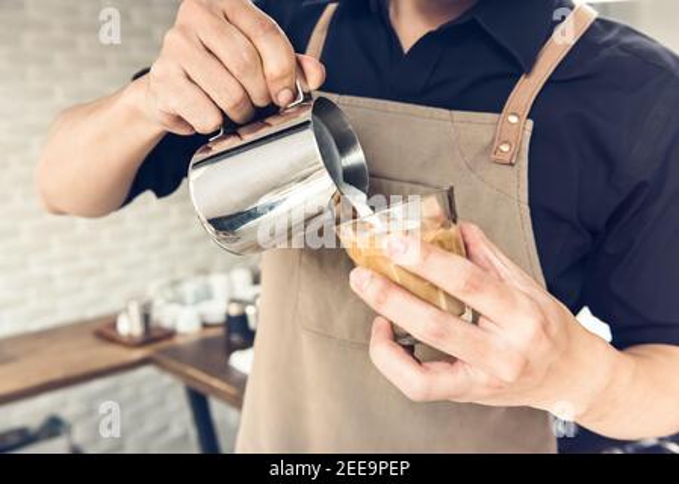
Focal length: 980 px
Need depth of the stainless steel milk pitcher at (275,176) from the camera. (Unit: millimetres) Roughly 606 mm.
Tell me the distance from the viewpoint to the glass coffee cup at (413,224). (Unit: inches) Depth: 22 in.
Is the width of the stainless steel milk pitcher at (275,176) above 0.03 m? yes
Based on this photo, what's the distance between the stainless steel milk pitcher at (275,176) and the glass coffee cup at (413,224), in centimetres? About 10 cm.
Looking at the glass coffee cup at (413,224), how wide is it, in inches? That'd be about 3 in.
